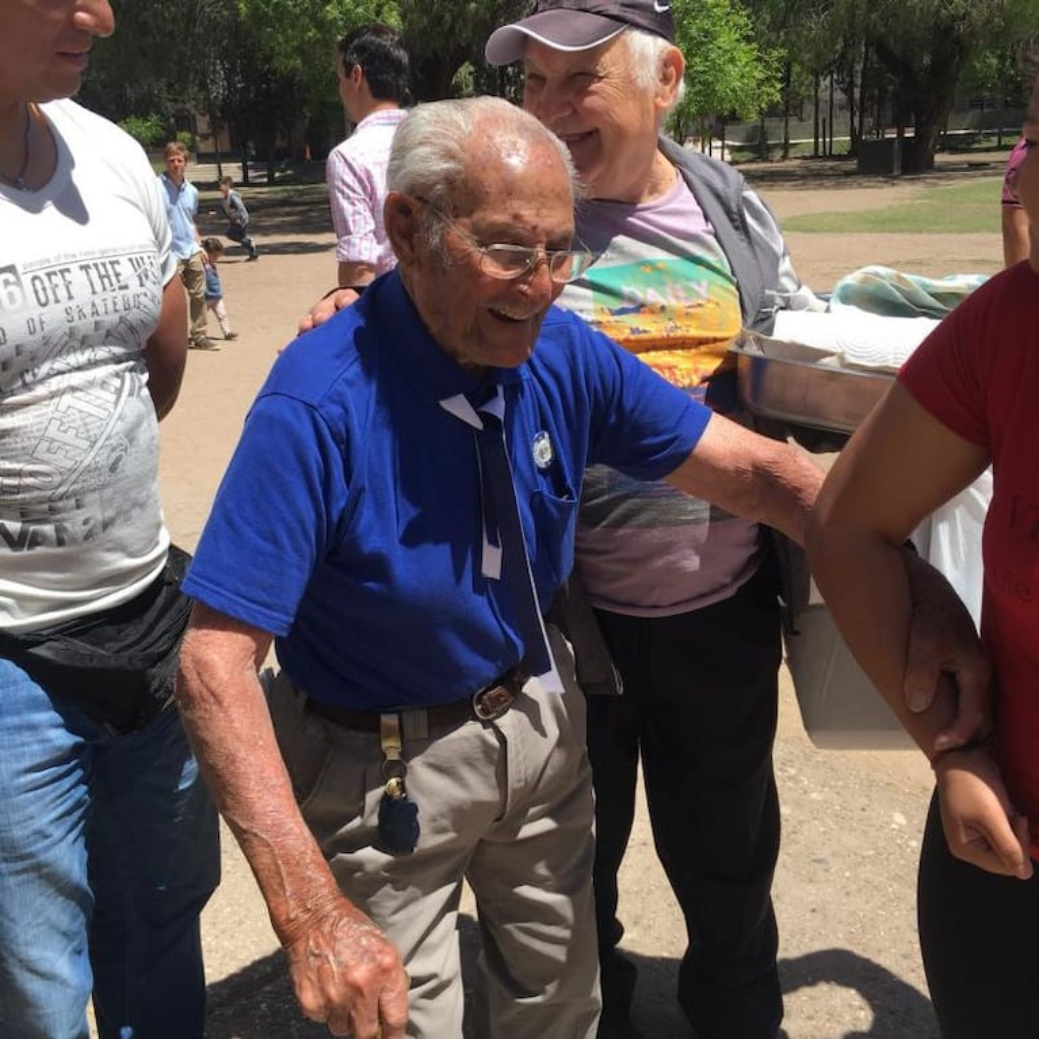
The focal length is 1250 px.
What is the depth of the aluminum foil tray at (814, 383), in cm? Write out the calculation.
Edge pixels: (736, 345), (888, 389)
Physical size ≈ 28.8 cm
Size in the image = √((888 - 736)² + (389 - 345)²) = 158 px
Depth = focal length · physical size / size in the image = 1250 · 28.8 / 158 = 227.8 cm
